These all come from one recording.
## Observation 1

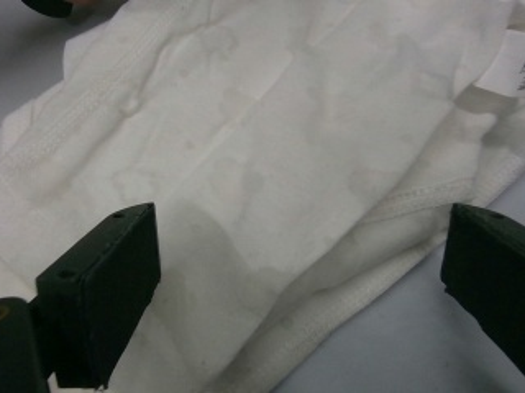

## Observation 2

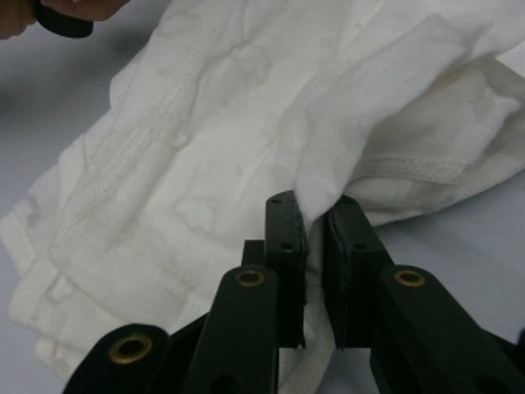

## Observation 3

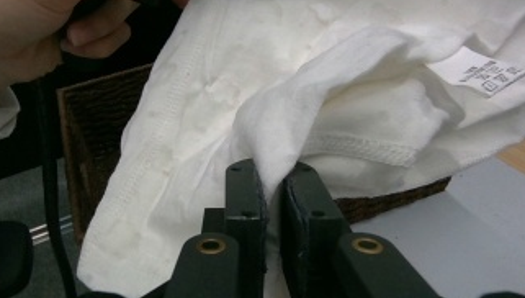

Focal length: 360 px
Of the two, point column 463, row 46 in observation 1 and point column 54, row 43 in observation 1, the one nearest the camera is point column 463, row 46 in observation 1.
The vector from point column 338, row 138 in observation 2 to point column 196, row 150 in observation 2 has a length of 45 millimeters.
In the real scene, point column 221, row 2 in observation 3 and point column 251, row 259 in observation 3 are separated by 144 millimeters, point to point.
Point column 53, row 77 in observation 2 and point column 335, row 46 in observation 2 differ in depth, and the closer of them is point column 335, row 46 in observation 2.
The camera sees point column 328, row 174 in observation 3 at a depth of 118 millimeters.
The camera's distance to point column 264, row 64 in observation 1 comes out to 132 millimeters.
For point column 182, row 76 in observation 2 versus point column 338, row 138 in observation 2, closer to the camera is point column 338, row 138 in observation 2.
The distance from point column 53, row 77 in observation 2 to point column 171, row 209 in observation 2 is 152 millimeters.
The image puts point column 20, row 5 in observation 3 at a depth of 161 millimeters.
